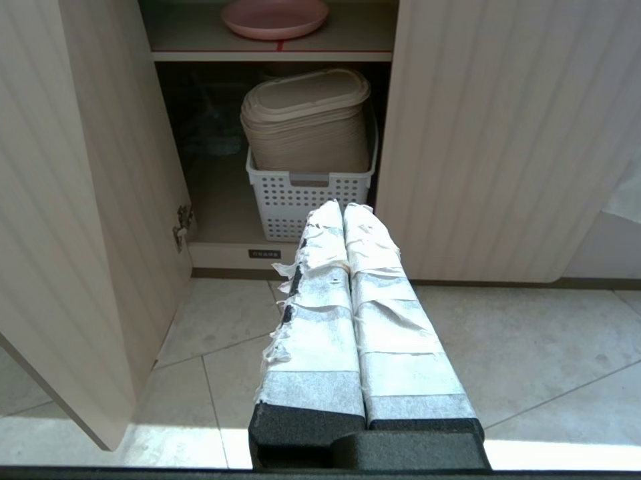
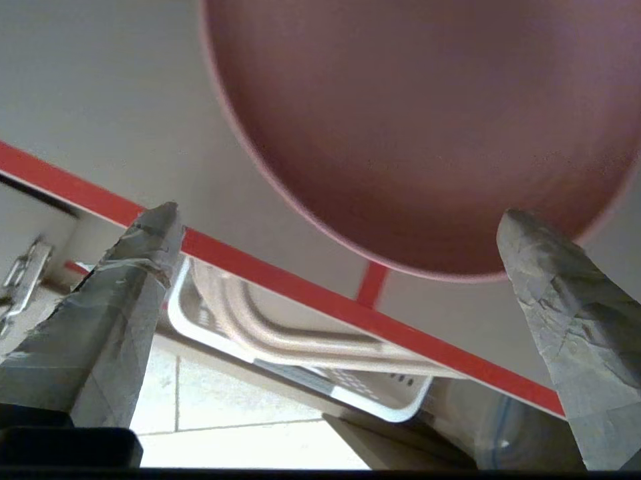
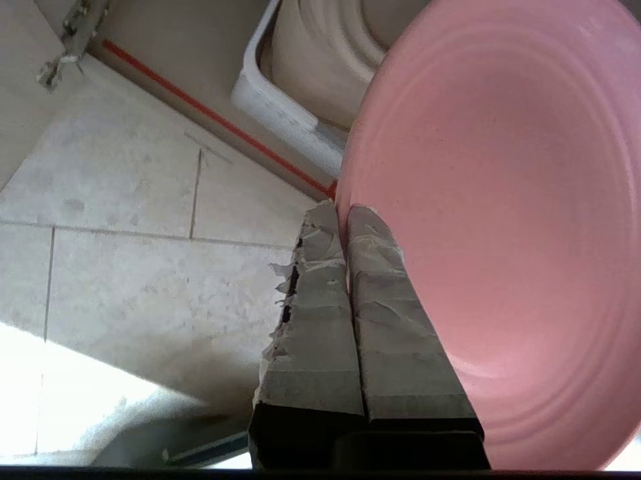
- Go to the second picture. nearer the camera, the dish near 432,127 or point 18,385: point 18,385
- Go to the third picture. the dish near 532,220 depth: 19 cm
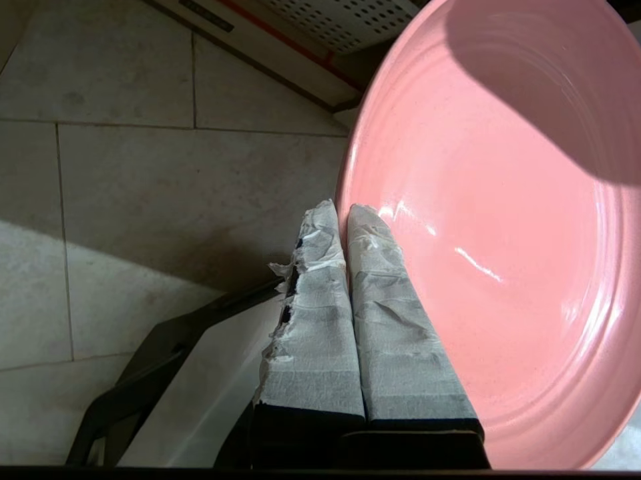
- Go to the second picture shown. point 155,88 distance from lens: 15 cm
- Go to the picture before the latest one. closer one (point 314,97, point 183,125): point 314,97
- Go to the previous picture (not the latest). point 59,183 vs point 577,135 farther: point 59,183
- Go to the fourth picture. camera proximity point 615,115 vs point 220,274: point 615,115
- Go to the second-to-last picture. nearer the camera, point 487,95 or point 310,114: point 487,95
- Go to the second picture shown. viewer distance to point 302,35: 17 cm
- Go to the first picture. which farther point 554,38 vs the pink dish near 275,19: the pink dish near 275,19
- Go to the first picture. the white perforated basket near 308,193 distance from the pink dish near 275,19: 33 cm
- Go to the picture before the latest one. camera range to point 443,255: 17 cm
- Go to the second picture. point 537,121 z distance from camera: 19 cm
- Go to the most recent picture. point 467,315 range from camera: 18 cm
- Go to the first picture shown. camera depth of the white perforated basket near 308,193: 87 cm
